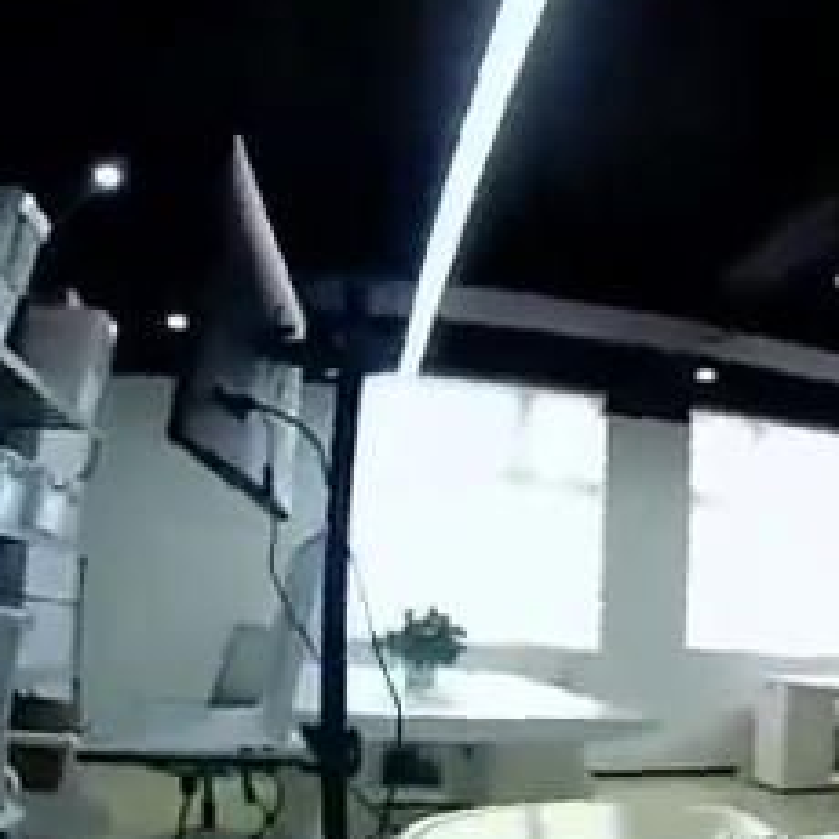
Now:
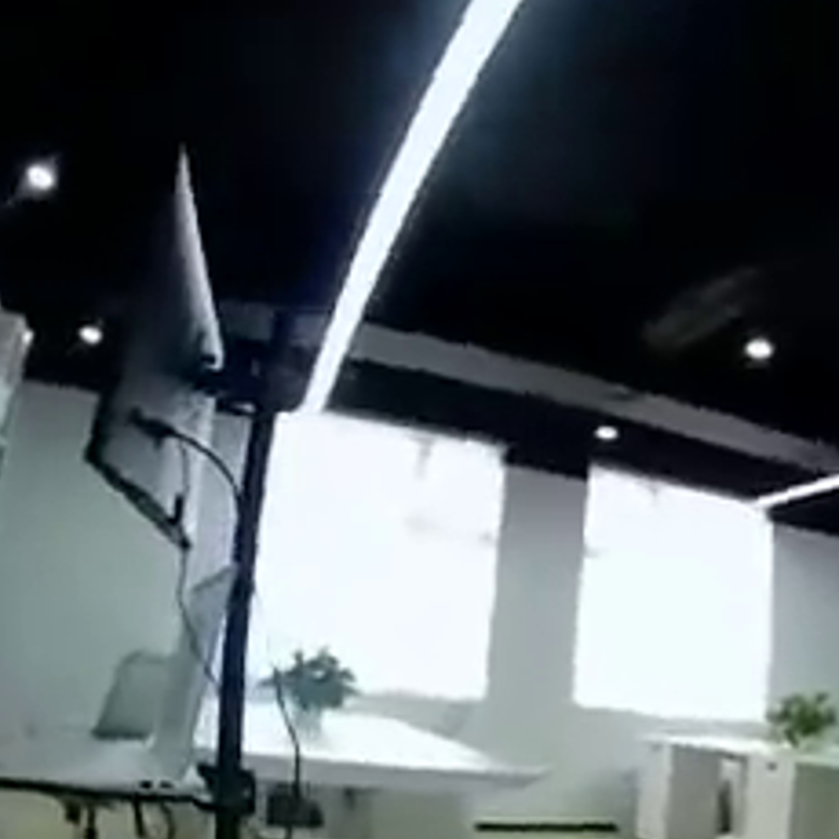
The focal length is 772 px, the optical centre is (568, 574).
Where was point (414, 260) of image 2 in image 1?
[494, 221]
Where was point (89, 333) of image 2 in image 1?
[175, 321]
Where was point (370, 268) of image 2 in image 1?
[451, 232]
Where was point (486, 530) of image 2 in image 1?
[591, 481]
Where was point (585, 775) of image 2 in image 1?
[701, 718]
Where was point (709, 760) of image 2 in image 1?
[823, 699]
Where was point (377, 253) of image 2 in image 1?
[456, 217]
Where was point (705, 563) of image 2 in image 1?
[813, 500]
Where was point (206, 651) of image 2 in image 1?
[302, 616]
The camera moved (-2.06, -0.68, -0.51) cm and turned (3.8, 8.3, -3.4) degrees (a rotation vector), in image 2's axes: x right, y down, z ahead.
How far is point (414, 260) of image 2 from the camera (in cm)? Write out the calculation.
Match in image 1: (494, 221)
Lens distortion: too large to triangulate
Depth ~ 351.2 cm
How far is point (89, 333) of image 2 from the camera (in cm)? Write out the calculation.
Match in image 1: (175, 321)
Lens distortion: too large to triangulate
Depth ~ 374.7 cm
